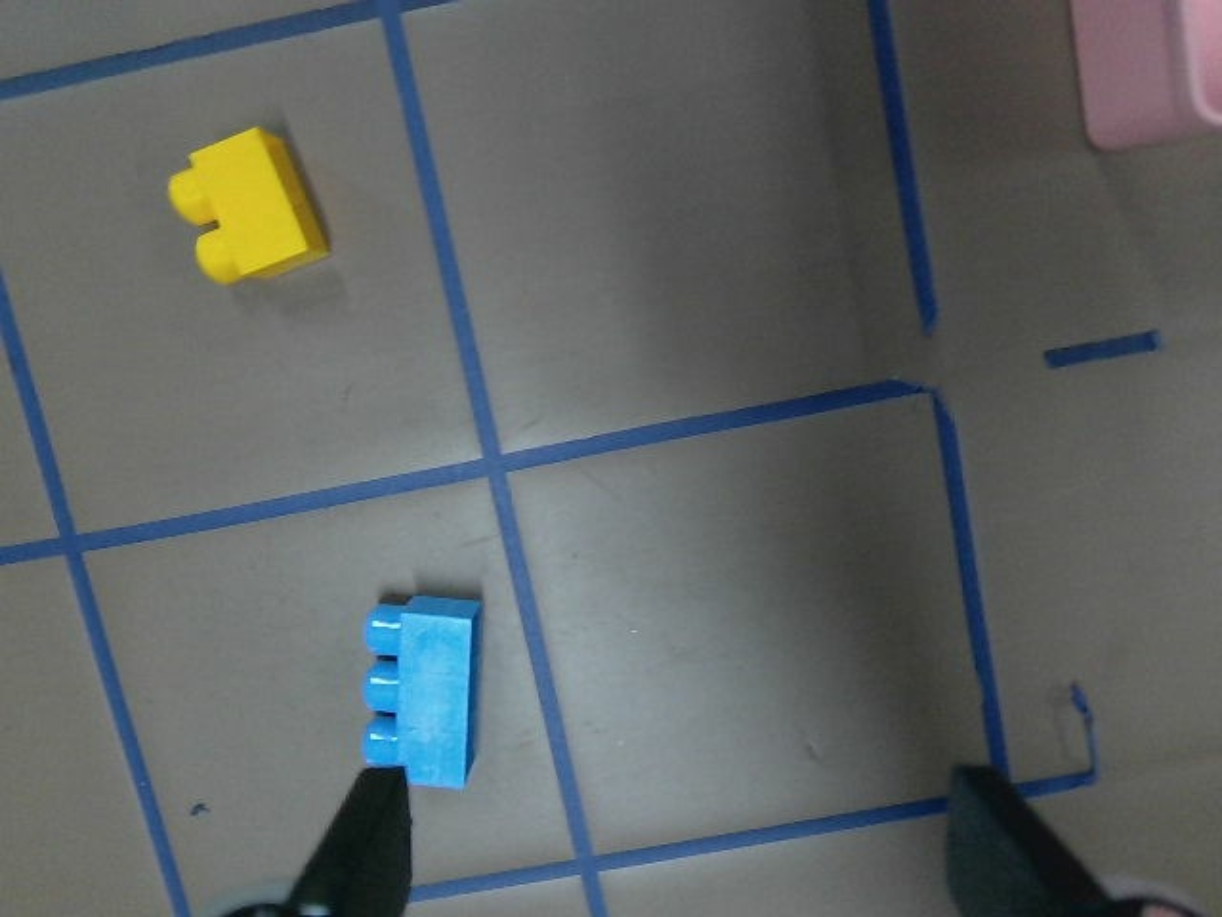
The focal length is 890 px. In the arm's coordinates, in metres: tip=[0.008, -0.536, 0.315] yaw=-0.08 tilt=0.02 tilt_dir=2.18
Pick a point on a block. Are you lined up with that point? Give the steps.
Block: pixel (239, 186)
Spot straight below the gripper: (652, 511)
Error right in the picture ≈ -0.197 m
Error up in the picture ≈ 0.168 m
Picture right, in the arm's axes = (cos(yaw), sin(yaw)) = (cos(-0.08), sin(-0.08)) = (0.997, -0.080)
Picture up, in the arm's axes = (-sin(yaw), cos(yaw)) = (0.080, 0.997)
Move = error right × picture right + error up × picture up = -0.197 × (0.997, -0.080) + 0.168 × (0.080, 0.997) = (-0.183, 0.183) m
Target = tip + move = (0.008, -0.536) + (-0.183, 0.183) = (-0.175, -0.353) m
Distance to move = √((-0.183)² + 0.183²) = 0.259 m
Lined up (within 0.02 m)? 0.259 ≥ 0.02, so no
